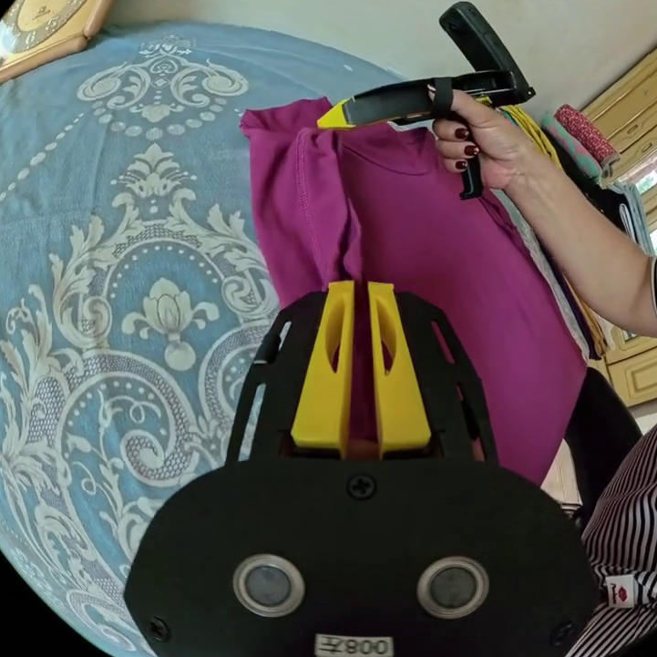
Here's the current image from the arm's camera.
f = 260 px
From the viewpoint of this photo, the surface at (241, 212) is 20.8 centimetres away.
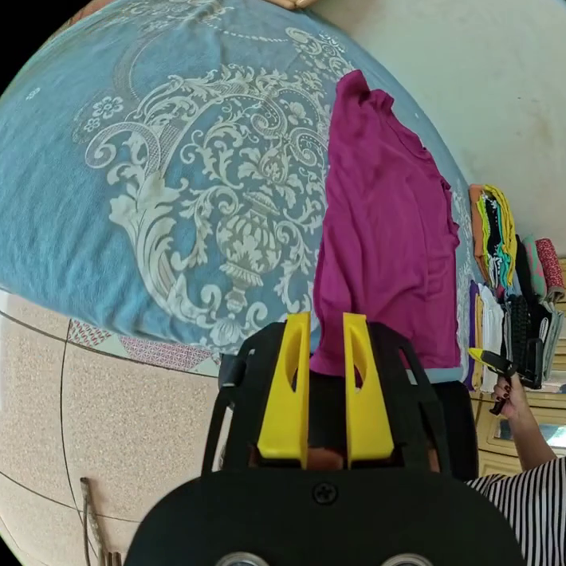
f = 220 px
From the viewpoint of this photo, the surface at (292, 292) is 25.9 centimetres away.
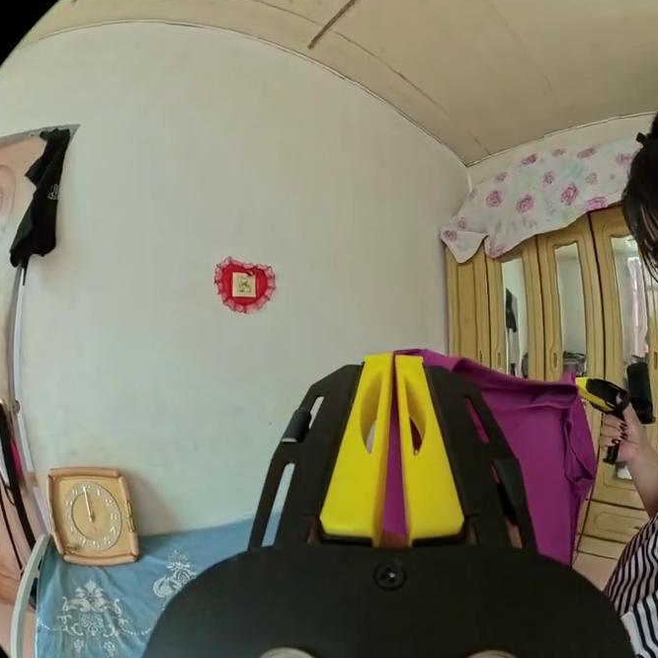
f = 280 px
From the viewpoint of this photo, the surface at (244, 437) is 128.8 centimetres away.
